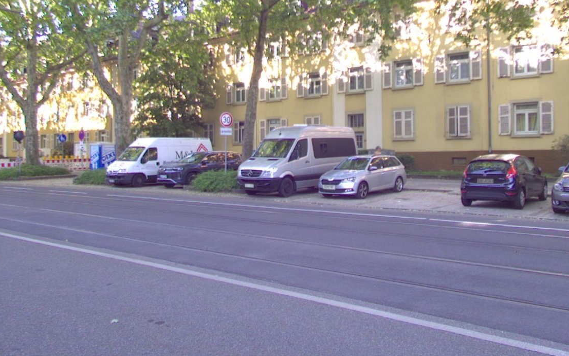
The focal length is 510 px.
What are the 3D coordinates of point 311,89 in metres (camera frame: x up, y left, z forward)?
(5.96, -1.88, 35.06)

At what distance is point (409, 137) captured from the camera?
97.4 feet

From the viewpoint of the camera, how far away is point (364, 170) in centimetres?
1789

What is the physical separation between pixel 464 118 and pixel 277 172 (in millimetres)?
13995

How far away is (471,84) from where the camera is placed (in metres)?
27.1

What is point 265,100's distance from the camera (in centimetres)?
3682

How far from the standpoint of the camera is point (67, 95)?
178 feet

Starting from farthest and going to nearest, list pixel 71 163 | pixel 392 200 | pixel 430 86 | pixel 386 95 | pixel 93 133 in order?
pixel 93 133 → pixel 71 163 → pixel 386 95 → pixel 430 86 → pixel 392 200

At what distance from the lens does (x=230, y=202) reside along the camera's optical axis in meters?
17.0

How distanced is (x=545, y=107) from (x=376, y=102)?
9.53 metres

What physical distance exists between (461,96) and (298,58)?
11.9 m

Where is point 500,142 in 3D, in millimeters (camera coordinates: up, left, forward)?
(1822, -11267, 26309)

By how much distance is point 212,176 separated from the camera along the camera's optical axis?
21.6 metres

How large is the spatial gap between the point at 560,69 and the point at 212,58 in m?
25.3

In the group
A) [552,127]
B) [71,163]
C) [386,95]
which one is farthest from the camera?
[71,163]

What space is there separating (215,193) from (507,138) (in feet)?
51.0

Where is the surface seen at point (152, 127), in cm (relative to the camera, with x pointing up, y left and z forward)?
(351, 935, 3671)

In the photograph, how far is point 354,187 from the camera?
1731 cm

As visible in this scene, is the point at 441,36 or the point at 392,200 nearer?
the point at 392,200

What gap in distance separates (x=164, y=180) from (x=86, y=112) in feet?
111

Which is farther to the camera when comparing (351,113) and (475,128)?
(351,113)

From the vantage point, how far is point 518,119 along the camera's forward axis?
2616 cm

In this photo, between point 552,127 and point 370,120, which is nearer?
point 552,127
